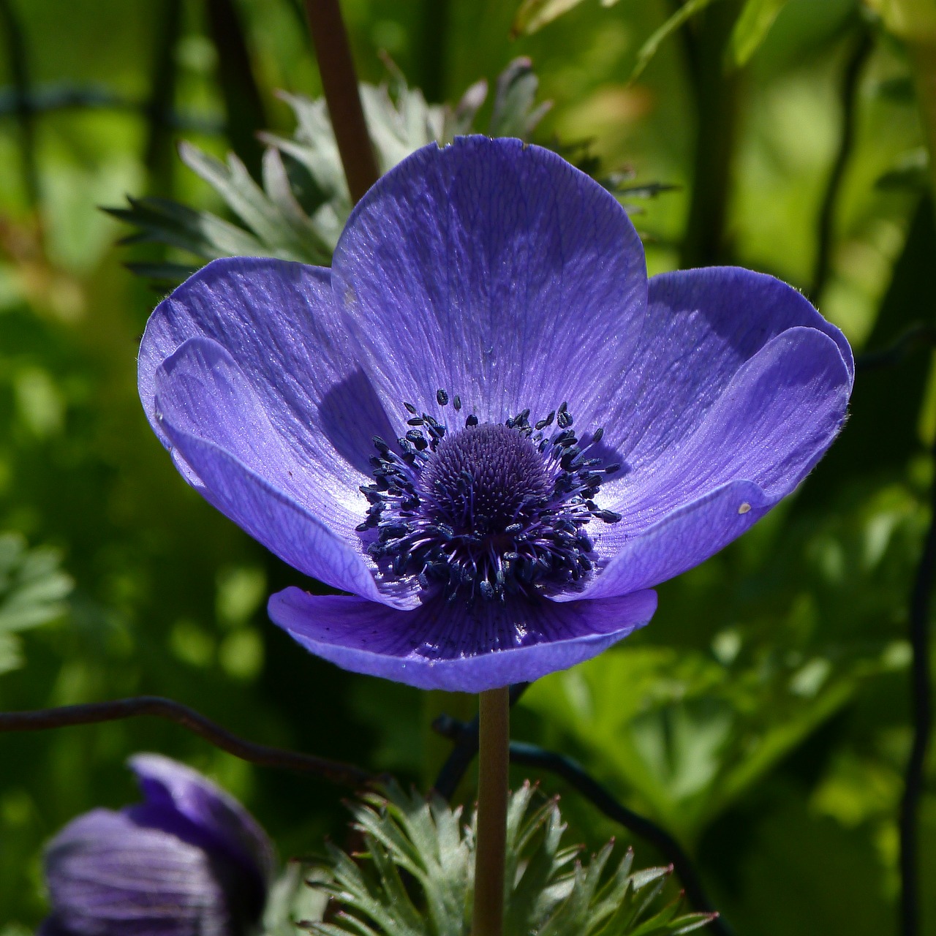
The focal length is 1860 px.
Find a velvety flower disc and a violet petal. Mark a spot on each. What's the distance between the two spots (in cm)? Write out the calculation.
Velvety flower disc: pixel (488, 417), depth ≈ 19.2 cm
Violet petal: pixel (458, 635), depth ≈ 17.4 cm
Difference in the image plane ≈ 2.1 cm
Depth difference = 19.2 − 17.4 = 1.8 cm
Total distance = √(difference in the image plane² + depth difference²) = √(2.1² + 1.8²) = 2.8 cm
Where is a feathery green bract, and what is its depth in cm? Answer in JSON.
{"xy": [314, 174], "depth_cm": 21.2}
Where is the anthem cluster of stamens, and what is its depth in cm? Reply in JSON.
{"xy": [485, 504], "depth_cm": 18.7}
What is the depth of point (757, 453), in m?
0.165
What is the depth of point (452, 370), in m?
0.187
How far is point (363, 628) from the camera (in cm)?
17.0
